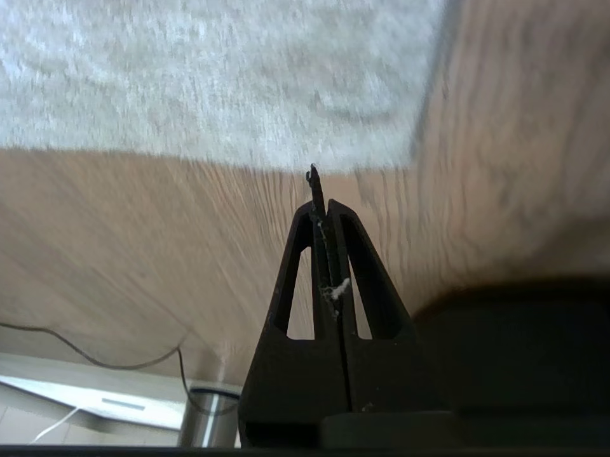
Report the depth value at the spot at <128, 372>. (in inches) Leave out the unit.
49.2

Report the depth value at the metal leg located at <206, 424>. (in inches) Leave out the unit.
45.7

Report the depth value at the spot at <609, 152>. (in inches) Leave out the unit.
12.4

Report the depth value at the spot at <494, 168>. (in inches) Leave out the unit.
13.6

